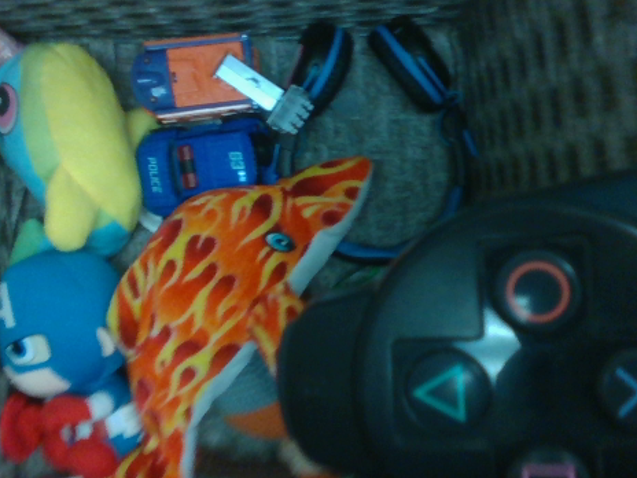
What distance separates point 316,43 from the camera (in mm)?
320

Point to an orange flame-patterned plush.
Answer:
(214, 306)

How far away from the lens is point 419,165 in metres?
0.335

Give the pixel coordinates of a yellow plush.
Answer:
(76, 143)

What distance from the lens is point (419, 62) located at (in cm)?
32.2

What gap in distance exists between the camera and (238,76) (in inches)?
12.60

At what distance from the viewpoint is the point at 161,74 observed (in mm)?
321

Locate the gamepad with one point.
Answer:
[544,374]

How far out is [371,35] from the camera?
0.327 meters

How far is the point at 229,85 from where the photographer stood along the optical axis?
0.321 meters

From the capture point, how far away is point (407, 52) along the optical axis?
32.2 cm
